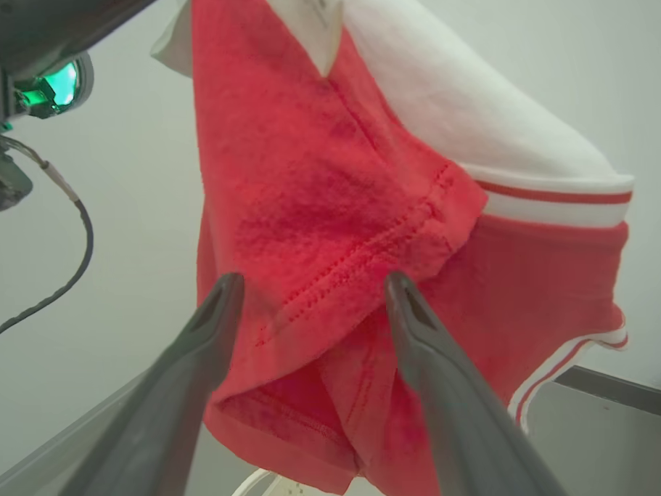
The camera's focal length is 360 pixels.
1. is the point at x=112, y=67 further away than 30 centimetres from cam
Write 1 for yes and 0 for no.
1
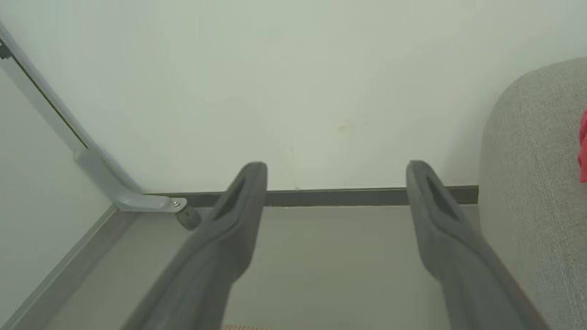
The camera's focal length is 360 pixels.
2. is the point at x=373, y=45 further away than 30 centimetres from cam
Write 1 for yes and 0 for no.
1
